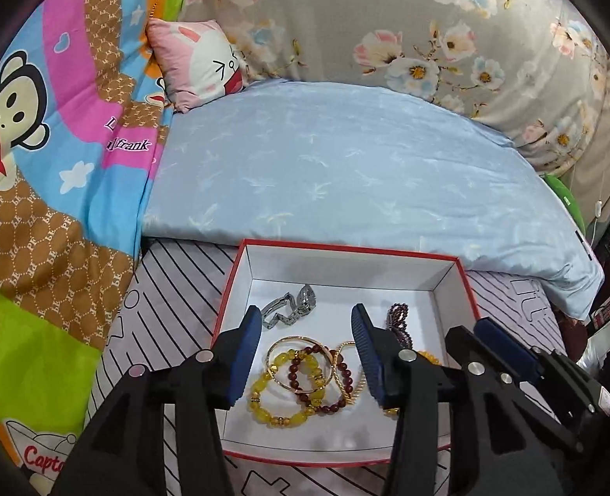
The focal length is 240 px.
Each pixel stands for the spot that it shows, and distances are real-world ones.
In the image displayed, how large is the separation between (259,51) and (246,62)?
6.9 centimetres

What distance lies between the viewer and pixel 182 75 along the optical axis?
49.0cm

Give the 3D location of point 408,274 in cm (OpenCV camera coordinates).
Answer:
(11.4, 2.9, 24.5)

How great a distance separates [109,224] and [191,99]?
0.505 meters

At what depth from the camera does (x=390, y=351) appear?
0.264 ft

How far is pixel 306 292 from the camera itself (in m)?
0.241

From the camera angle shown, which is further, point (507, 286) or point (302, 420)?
point (507, 286)

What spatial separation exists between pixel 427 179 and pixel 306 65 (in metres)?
0.705

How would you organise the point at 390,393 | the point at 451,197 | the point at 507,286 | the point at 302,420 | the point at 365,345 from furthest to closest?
the point at 451,197 → the point at 507,286 → the point at 302,420 → the point at 365,345 → the point at 390,393

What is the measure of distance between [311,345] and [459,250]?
0.739 ft

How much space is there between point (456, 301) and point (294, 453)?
21.7 centimetres

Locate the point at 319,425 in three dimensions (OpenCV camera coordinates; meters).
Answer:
(0.012, 0.153, 0.166)

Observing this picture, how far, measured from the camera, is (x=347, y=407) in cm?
17.8

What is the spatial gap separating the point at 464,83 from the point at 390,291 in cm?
98.3

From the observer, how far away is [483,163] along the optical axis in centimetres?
51.9

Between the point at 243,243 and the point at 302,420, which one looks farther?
the point at 243,243

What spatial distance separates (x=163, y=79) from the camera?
481 millimetres

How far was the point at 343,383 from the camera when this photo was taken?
0.634 feet

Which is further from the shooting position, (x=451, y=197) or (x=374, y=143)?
(x=374, y=143)

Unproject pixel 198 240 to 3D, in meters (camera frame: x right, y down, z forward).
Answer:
(-0.132, -0.009, 0.278)

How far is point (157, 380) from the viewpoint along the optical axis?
6.6 cm

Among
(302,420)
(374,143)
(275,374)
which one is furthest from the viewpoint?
(374,143)

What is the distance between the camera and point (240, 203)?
0.294 m
